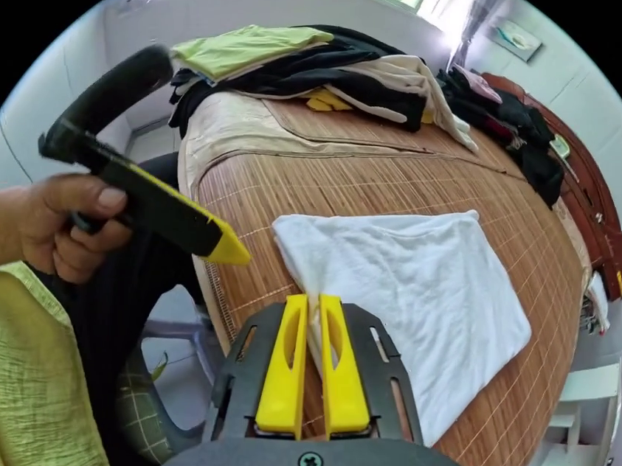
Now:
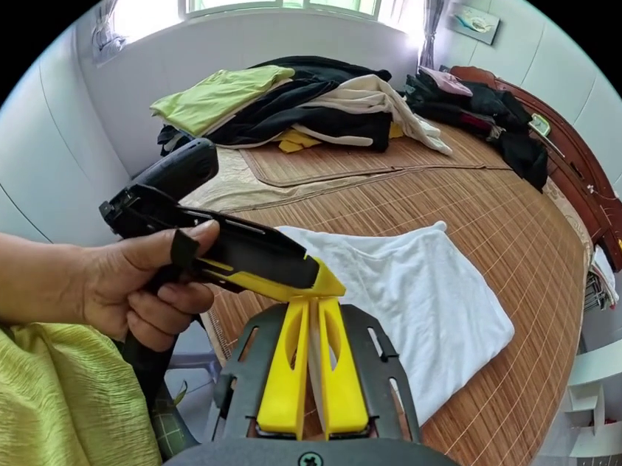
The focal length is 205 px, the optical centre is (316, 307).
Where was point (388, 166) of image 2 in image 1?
[419, 146]
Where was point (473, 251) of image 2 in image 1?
[497, 248]
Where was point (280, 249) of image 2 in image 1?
moved
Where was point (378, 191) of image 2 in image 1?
[410, 167]
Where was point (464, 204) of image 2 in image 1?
[488, 201]
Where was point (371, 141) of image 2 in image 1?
[405, 119]
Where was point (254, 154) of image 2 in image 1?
[278, 105]
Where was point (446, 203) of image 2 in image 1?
[473, 195]
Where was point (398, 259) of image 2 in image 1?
[434, 240]
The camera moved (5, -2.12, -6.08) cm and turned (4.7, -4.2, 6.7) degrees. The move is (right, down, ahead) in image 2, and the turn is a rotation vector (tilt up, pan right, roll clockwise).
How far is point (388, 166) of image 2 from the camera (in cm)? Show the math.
In image 1: (419, 146)
Lens distortion: too large to triangulate
Estimated depth ≈ 47.3 cm
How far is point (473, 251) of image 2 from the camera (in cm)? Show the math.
In image 1: (497, 248)
Lens distortion: too large to triangulate
Estimated depth ≈ 39.4 cm
